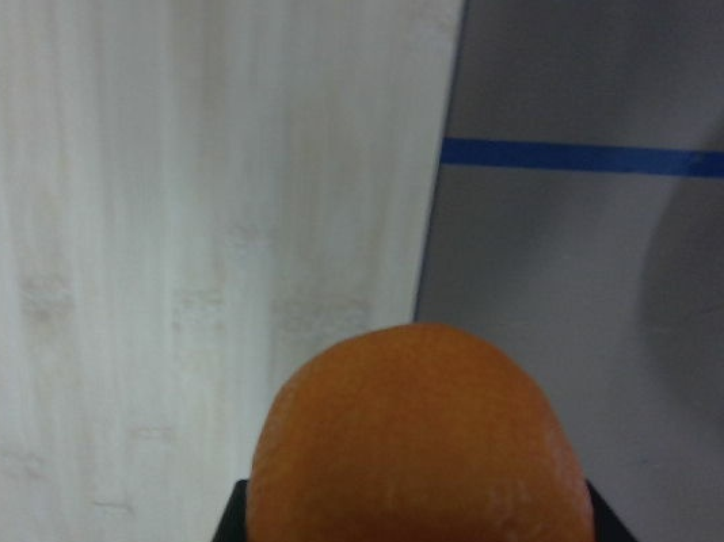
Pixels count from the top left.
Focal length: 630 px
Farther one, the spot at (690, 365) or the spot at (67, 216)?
spot at (690, 365)
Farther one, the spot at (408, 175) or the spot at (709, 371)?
spot at (709, 371)
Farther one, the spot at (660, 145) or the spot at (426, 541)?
spot at (660, 145)
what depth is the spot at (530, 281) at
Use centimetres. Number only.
25.5
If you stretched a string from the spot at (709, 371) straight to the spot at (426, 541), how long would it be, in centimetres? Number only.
22.3
